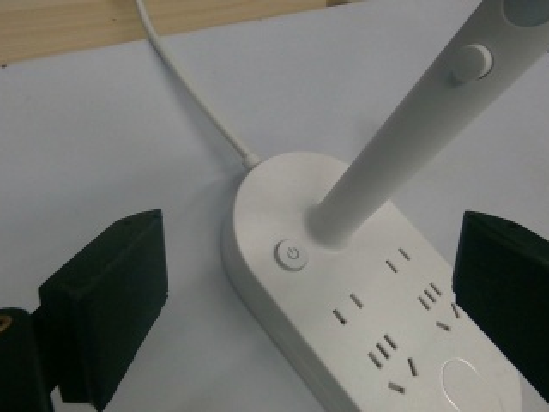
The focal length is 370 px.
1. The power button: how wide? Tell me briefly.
Around 16 mm across.
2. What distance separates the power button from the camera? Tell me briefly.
The camera is 176 mm from the power button.
